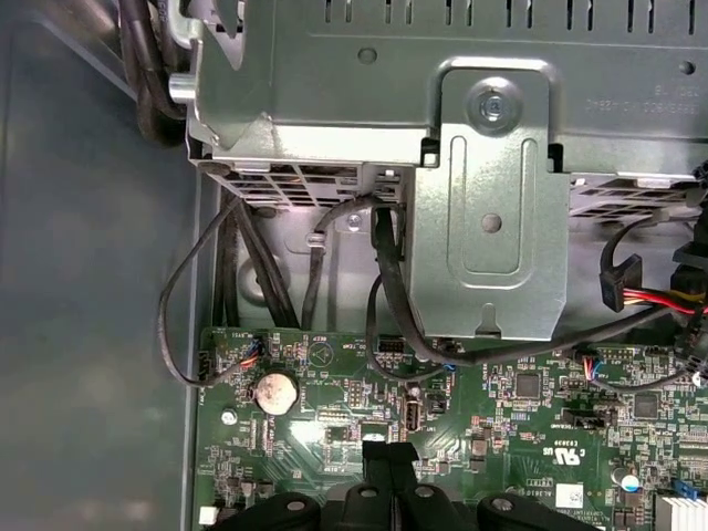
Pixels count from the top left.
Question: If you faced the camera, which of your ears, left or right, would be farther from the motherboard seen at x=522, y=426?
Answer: right

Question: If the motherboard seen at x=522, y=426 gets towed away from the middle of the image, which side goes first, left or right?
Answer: right

